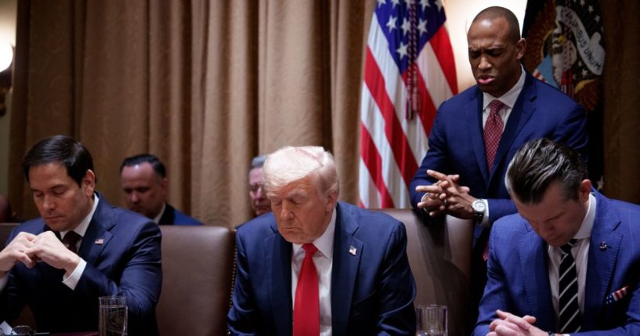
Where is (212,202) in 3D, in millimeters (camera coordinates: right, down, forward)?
(-723, 232, 5215)

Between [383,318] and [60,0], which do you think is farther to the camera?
[60,0]

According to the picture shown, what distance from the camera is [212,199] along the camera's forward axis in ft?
17.1

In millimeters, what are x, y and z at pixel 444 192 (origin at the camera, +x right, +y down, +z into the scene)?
(486, 95, 3021)

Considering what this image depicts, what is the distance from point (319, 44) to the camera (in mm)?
4938

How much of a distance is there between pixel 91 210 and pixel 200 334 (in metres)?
0.66

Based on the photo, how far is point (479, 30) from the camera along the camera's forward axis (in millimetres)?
3270

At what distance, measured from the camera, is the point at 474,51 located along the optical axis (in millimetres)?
3277

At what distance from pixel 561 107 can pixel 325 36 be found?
2.20m

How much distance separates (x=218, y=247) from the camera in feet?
10.5

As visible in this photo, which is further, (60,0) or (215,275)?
(60,0)

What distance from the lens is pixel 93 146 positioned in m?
5.45

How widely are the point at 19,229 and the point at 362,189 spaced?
6.16ft

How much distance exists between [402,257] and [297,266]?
1.24 feet

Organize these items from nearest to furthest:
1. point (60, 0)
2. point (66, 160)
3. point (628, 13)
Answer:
point (66, 160)
point (628, 13)
point (60, 0)

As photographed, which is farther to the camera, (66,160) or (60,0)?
(60,0)

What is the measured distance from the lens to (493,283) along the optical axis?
2.62 meters

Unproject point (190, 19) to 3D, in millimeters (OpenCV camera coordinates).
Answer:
(-895, -1026, 5359)

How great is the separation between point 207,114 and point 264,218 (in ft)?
7.92

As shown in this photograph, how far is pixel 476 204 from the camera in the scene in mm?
3045

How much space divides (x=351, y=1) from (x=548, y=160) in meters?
2.84

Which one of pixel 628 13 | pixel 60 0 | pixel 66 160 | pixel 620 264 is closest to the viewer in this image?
pixel 620 264

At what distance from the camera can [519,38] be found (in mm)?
3277
